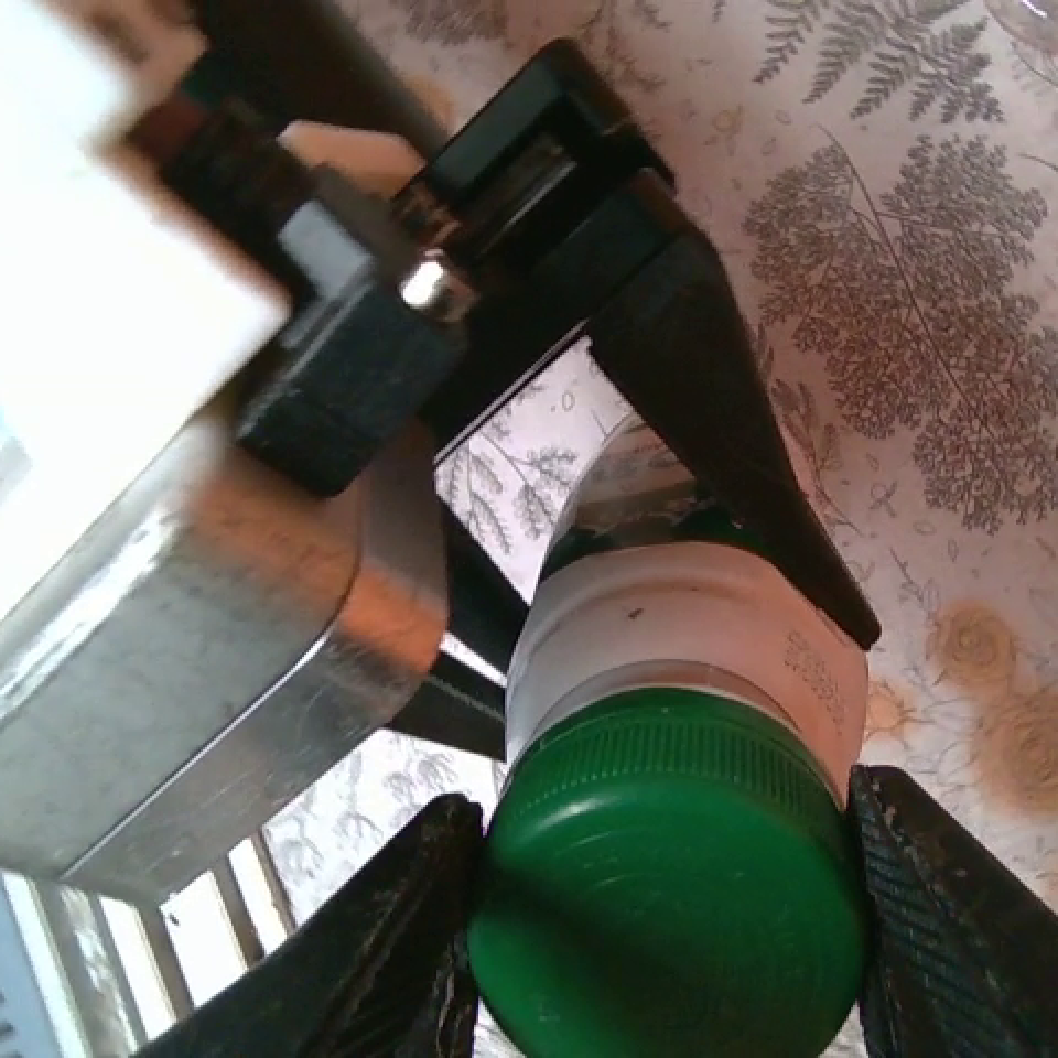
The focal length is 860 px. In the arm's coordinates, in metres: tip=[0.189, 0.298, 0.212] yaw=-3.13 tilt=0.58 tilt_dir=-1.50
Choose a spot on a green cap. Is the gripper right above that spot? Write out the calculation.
Green cap: at (671, 913)
Spot straight below the gripper: (660, 824)
Offset right in the image ≈ 0.001 m
Offset up in the image ≈ -0.004 m
Image right, in the arm's axes = (cos(yaw), sin(yaw)) = (cos(-3.13), sin(-3.13)) = (-1.000, -0.012)
Image up, in the arm's axes = (-sin(yaw), cos(yaw)) = (0.012, -1.000)
Move = offset right × image right + offset up × image up = 0.001 × (-1.000, -0.012) + (-0.004) × (0.012, -1.000) = (-0.001, 0.004) m
New position = tip + move = (0.189, 0.298) + (-0.001, 0.004) = (0.188, 0.302) m
Length of the move = √((-0.001)² + 0.004²) = 0.004 m
Lined up (within 0.02 m)? 0.004 < 0.02, so yes
